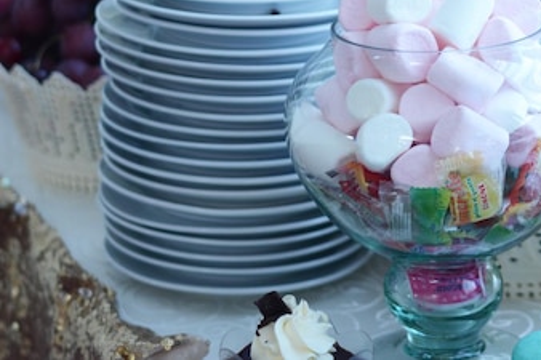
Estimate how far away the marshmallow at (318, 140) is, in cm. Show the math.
Edge pixels: (294, 108), (351, 157)
True size ≈ 4.3 cm
Apparent size = √((351 - 294)² + (157 - 108)²) = 75 px
Focal length ≈ 2420 px
Depth = focal length · true size / apparent size = 2420 · 4.3 / 75 = 138.7 cm
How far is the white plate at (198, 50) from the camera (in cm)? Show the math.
Edge pixels: (95, 22), (320, 49)
True size ≈ 14.3 cm
Apparent size = √((320 - 95)² + (49 - 22)²) = 227 px
Depth = focal length · true size / apparent size = 2420 · 14.3 / 227 = 152.4 cm
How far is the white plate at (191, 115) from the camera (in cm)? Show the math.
Edge pixels: (109, 99), (284, 117)
True size ≈ 11.2 cm
Apparent size = √((284 - 109)² + (117 - 99)²) = 176 px
Depth = focal length · true size / apparent size = 2420 · 11.2 / 176 = 154.0 cm
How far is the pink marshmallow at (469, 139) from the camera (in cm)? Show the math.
Edge pixels: (433, 128), (508, 145)
True size ≈ 4.3 cm
Apparent size = √((508 - 433)² + (145 - 128)²) = 77 px
Depth = focal length · true size / apparent size = 2420 · 4.3 / 77 = 135.1 cm
